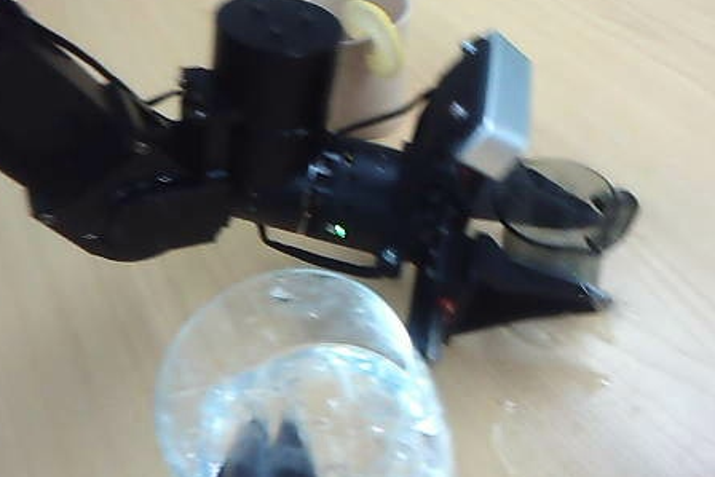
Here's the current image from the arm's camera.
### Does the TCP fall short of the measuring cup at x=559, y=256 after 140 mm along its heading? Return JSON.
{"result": true}

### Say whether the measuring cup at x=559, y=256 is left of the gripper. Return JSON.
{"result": false}

